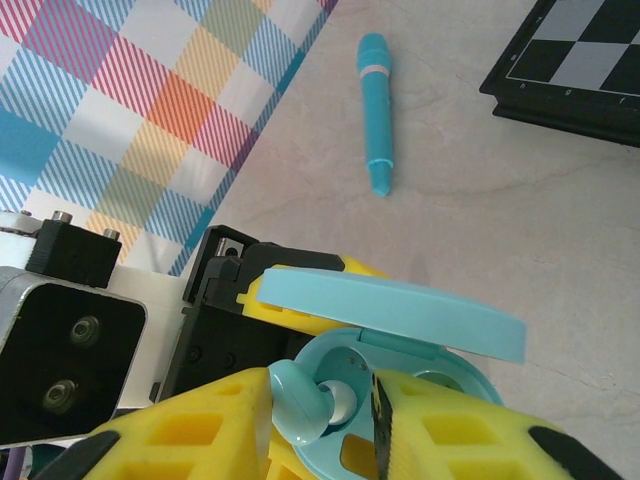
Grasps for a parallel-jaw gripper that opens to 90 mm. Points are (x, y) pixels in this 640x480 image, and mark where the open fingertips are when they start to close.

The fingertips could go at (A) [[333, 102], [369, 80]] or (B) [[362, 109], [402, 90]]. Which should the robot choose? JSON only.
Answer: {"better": "B", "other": "finger_hits_object"}

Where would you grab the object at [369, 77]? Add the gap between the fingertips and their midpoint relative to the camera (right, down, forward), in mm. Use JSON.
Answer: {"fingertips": [[361, 117], [403, 93]], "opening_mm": 64, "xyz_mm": [85, -174, 504]}

